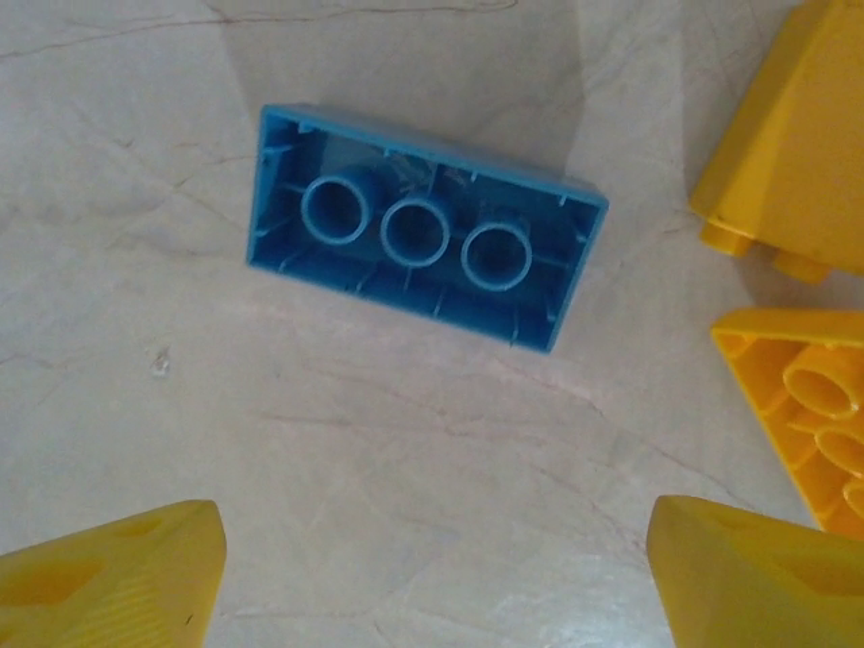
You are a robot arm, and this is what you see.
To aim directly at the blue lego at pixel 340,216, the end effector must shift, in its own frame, up.
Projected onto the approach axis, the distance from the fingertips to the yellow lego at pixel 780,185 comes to 3 cm.
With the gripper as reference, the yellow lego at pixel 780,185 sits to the right.
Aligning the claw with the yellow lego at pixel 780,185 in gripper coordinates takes 6 cm right and 5 cm up.
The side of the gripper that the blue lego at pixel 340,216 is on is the left.
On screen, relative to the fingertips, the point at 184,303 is higher.
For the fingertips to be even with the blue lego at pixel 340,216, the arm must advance 4 cm.
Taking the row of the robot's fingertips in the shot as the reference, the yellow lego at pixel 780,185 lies above it.
